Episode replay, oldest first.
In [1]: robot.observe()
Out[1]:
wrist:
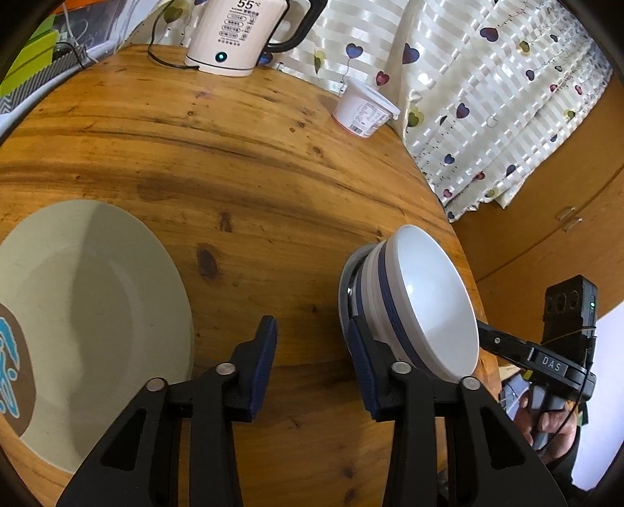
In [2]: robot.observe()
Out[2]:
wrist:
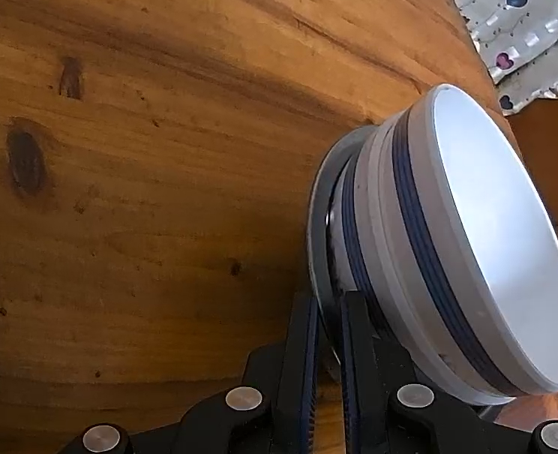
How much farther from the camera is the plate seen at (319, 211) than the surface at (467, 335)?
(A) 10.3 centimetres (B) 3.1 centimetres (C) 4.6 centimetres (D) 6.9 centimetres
B
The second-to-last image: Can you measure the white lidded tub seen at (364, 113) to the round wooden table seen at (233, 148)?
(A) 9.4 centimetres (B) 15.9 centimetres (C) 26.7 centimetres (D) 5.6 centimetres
C
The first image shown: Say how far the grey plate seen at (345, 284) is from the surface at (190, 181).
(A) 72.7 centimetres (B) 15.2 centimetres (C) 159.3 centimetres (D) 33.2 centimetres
B
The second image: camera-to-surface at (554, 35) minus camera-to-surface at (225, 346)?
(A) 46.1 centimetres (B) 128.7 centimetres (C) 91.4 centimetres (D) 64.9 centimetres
D
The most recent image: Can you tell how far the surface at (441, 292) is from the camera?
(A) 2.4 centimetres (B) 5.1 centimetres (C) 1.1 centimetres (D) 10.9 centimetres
D
